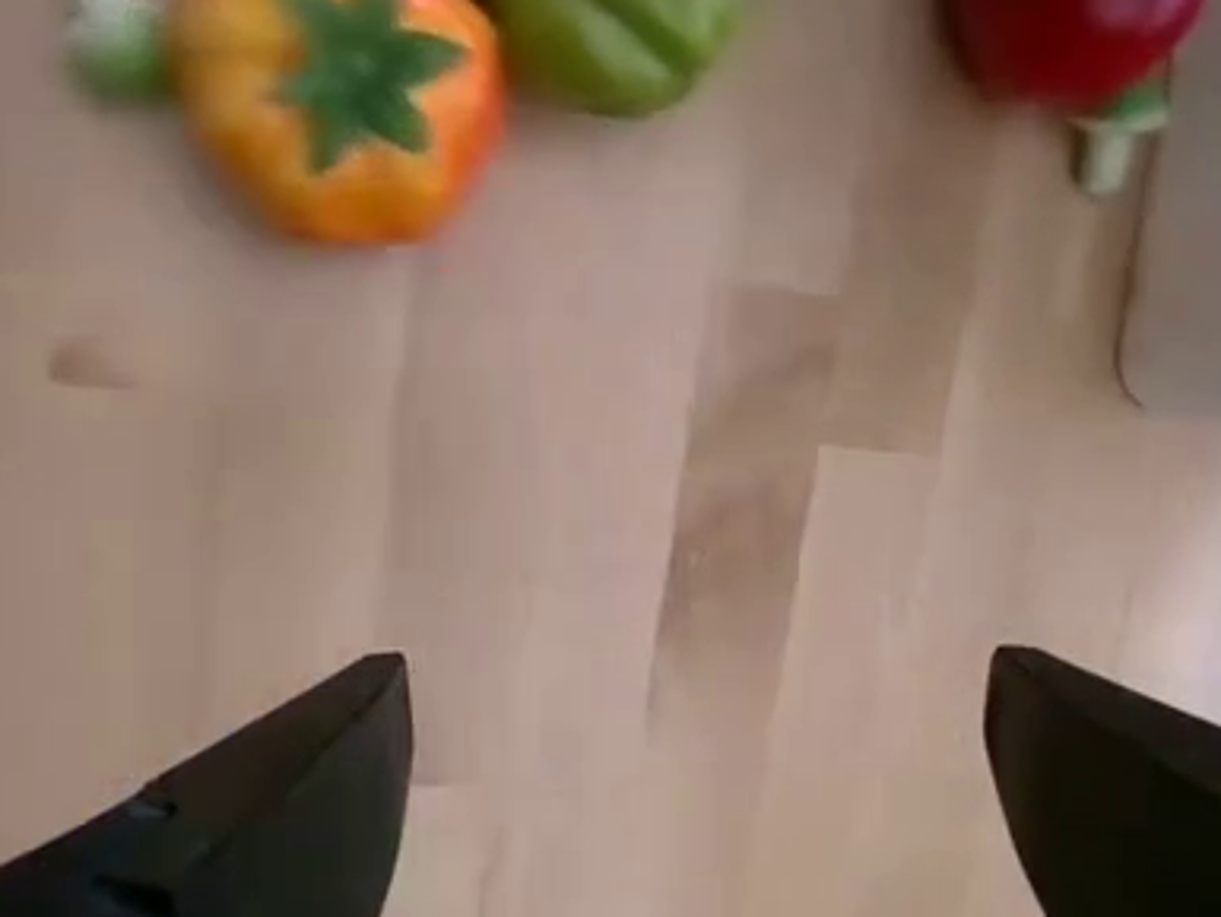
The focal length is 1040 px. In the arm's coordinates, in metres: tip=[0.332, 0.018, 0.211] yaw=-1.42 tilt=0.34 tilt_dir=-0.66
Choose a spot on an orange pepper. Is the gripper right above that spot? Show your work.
Orange pepper: at (340, 74)
Where the gripper would land: (446, 510)
Error right in the image ≈ -0.030 m
Error up in the image ≈ 0.106 m
Image right, in the arm's axes = (cos(yaw), sin(yaw)) = (cos(-1.42), sin(-1.42)) = (0.150, -0.989)
Image up, in the arm's axes = (-sin(yaw), cos(yaw)) = (0.989, 0.150)
Move = error right · image right + error up · image up = -0.030 · (0.150, -0.989) + 0.106 · (0.989, 0.150) = (0.100, 0.046) m
Target = tip + move = (0.332, 0.018) + (0.100, 0.046) = (0.432, 0.064) m
Distance to move = √(0.100² + 0.046²) = 0.110 m
Lined up (within 0.02 m)? 0.110 ≥ 0.02, so no
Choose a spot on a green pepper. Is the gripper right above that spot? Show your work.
Green pepper: at (613, 26)
Where the gripper would land: (446, 510)
Error right in the image ≈ 0.037 m
Error up in the image ≈ 0.126 m
Image right, in the arm's axes = (cos(yaw), sin(yaw)) = (cos(-1.42), sin(-1.42)) = (0.150, -0.989)
Image up, in the arm's axes = (-sin(yaw), cos(yaw)) = (0.989, 0.150)
Move = error right · image right + error up · image up = 0.037 · (0.150, -0.989) + 0.126 · (0.989, 0.150) = (0.130, -0.018) m
Target = tip + move = (0.332, 0.018) + (0.130, -0.018) = (0.462, 0.000) m
Distance to move = √(0.130² + (-0.018)²) = 0.131 m
Lined up (within 0.02 m)? 0.131 ≥ 0.02, so no
